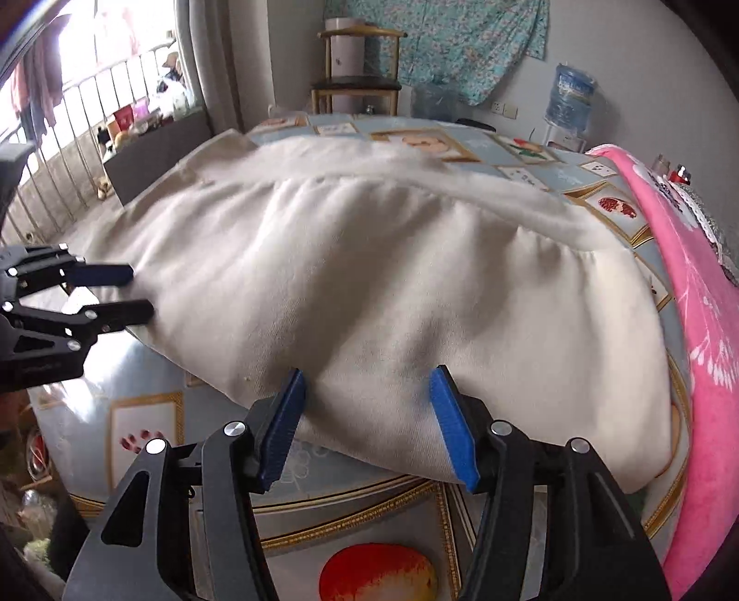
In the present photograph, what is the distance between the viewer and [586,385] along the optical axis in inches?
4.57

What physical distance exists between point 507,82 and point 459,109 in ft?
1.285

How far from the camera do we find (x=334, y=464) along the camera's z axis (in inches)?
5.09

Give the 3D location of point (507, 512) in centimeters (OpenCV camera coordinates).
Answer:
(3.1, 4.5, 4.5)

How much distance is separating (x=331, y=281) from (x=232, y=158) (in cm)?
25.0

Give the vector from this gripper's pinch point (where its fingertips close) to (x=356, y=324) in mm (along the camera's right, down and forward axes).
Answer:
(-7, -28, 9)

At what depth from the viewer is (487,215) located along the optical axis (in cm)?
17.7

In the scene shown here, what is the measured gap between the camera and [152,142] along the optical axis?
0.872 meters

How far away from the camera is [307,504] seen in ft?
0.378

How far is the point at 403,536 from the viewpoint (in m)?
0.104

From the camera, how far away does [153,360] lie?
162 millimetres

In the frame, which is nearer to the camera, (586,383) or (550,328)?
(586,383)

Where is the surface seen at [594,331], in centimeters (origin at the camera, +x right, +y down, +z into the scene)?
(14.2, 1.6, 13.7)

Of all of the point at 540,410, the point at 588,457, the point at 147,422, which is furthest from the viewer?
the point at 147,422

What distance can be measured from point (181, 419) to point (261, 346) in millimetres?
85

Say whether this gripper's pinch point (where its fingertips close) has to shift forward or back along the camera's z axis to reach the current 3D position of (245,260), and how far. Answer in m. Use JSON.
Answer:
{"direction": "forward", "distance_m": 0.027}

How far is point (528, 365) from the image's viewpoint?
12.5cm

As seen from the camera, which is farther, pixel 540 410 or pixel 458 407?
pixel 540 410

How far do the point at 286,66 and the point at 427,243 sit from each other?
5.616 feet

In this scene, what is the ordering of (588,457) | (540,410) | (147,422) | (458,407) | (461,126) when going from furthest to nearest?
(461,126), (147,422), (540,410), (458,407), (588,457)

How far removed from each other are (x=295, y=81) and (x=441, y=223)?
1.735 m

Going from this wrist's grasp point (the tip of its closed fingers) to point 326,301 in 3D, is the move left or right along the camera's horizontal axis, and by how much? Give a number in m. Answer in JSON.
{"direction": "left", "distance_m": 0.021}

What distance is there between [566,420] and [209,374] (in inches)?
7.11

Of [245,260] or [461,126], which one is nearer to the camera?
[245,260]

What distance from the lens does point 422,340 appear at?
131 millimetres

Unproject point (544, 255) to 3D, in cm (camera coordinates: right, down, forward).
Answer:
(12.3, -3.5, 16.9)

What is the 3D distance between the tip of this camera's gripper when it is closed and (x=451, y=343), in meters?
0.043
